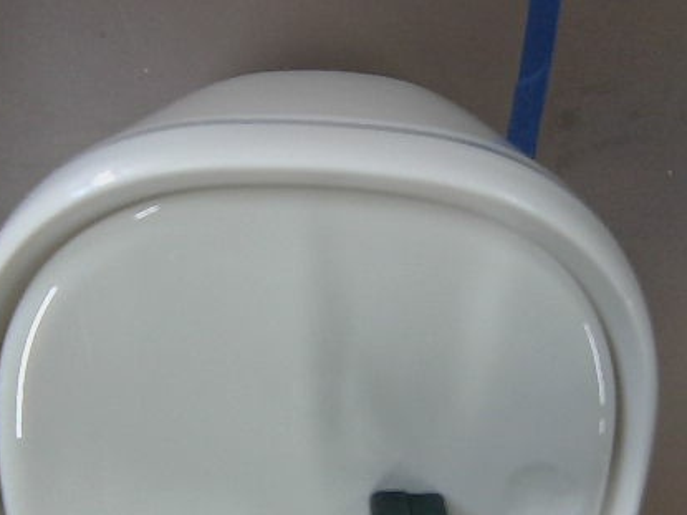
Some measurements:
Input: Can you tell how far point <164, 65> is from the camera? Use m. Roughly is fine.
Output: 0.25m.
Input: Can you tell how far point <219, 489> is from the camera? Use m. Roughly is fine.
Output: 0.15m.
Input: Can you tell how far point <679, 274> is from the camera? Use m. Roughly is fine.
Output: 0.27m.
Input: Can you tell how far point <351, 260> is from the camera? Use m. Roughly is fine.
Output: 0.13m.
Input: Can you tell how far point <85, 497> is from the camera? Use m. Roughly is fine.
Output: 0.15m.
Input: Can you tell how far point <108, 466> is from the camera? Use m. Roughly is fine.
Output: 0.14m.
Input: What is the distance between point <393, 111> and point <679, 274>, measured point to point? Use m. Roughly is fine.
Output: 0.13m.
